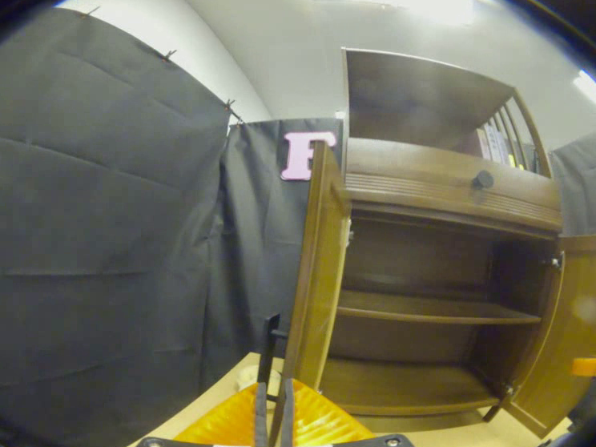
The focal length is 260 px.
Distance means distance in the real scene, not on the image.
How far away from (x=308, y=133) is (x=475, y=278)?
1.194 metres

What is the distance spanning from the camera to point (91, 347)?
24.31 inches

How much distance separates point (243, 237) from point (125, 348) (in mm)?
794

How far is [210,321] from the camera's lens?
1.077 m

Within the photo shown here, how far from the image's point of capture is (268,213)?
1.306m

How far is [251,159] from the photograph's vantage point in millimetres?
1357

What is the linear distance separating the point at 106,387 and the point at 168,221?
0.924m

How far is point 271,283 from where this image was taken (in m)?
1.221

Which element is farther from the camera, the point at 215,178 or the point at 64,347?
the point at 215,178

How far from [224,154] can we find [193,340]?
111.7cm

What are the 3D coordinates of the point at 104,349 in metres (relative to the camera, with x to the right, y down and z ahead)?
(-0.748, 0.544, 0.669)

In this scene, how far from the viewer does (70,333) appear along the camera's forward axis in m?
0.552

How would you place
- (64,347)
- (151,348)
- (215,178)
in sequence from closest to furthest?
1. (64,347)
2. (151,348)
3. (215,178)

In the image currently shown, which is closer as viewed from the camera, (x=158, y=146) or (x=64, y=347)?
(x=64, y=347)

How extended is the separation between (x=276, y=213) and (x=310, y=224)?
46.31 inches

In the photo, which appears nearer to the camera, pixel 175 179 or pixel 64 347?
pixel 64 347

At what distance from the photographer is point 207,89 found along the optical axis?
1.354m

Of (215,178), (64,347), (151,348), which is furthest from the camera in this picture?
(215,178)

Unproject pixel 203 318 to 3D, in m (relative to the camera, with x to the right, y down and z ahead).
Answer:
(-0.460, 0.524, 1.110)

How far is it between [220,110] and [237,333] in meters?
1.543

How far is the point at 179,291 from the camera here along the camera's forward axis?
41.89 inches

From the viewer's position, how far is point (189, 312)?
1.072 m

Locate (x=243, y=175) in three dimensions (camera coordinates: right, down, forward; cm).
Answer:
(-27.3, -28.4, 128.6)
